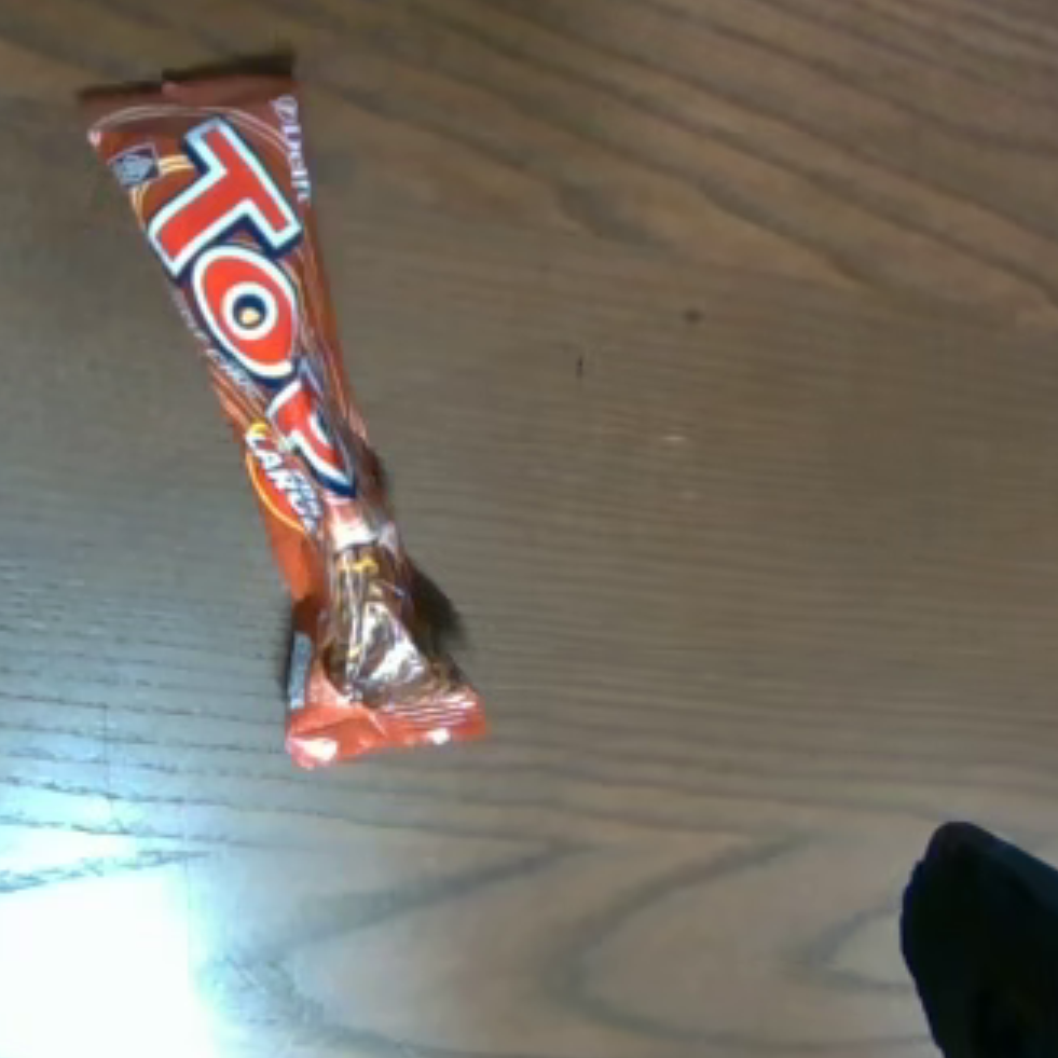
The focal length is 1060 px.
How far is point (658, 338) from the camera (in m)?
0.302
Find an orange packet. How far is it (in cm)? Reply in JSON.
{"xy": [195, 134], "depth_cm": 23.5}
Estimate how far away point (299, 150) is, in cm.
24.6
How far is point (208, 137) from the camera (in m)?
0.235
